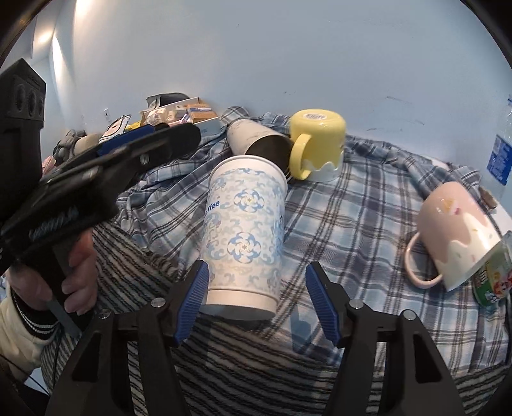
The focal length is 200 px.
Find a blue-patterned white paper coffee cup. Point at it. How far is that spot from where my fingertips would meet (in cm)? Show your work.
Where the fingertips would meet: at (256, 267), depth ≈ 12.9 cm
Blue-patterned white paper coffee cup: at (242, 227), depth ≈ 13.8 cm
Ahead = object depth - fingertip depth = 13.8 - 12.9 = 0.9 cm
Right of the fingertips ≈ -1.0 cm
Down from the fingertips ≈ -2.7 cm
Straight-line distance = √(ahead² + right² + down²) = √(0.9² + (-1.0)² + (-2.7)²) = 3.0 cm
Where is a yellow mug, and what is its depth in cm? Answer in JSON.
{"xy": [317, 132], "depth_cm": 23.2}
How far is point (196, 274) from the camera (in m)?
0.099
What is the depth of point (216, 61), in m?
0.412
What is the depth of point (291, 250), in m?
0.199
